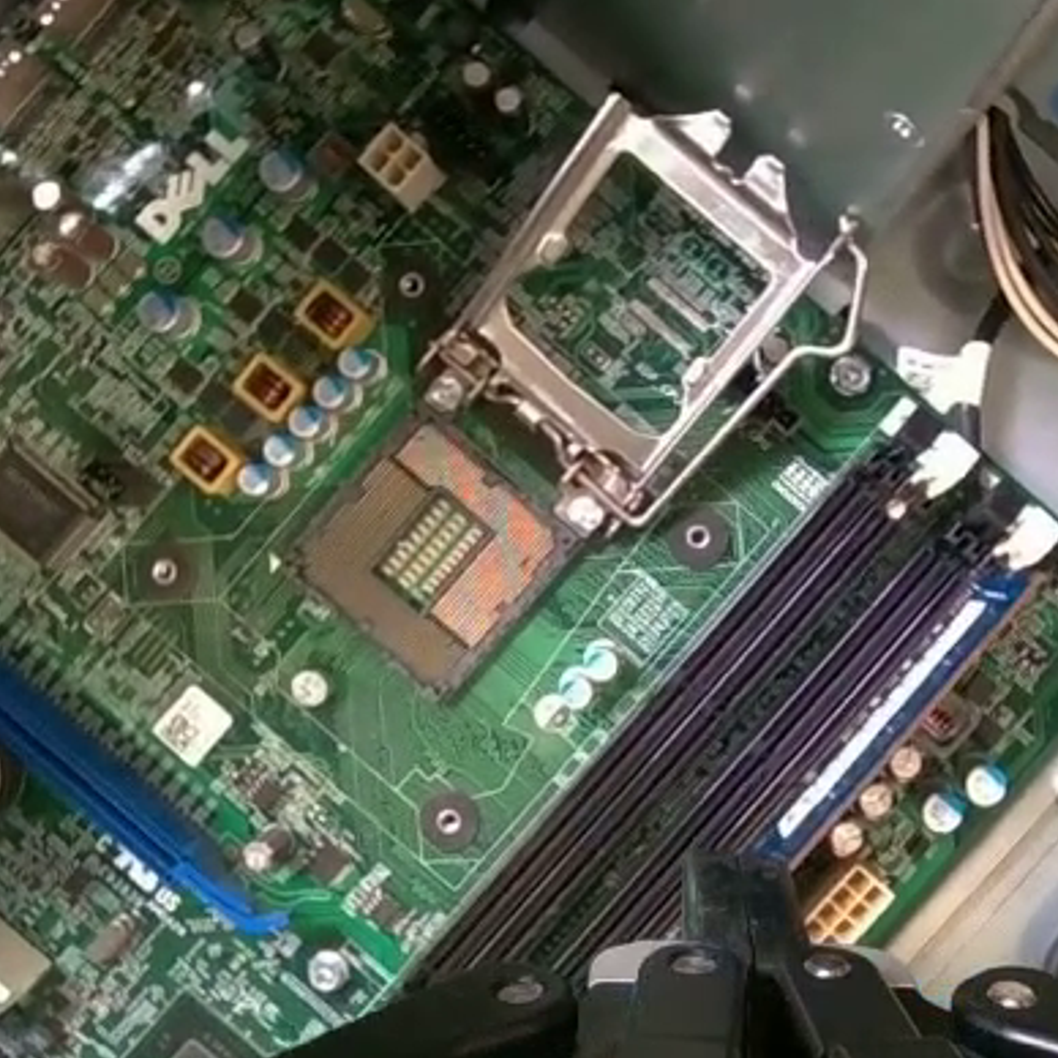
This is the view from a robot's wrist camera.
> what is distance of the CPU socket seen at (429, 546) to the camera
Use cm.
About 21.3 cm
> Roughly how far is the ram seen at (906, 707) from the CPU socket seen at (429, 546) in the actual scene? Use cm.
About 9.6 cm
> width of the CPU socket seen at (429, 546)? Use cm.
About 4.1 cm
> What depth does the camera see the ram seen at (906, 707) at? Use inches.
About 7.3 in
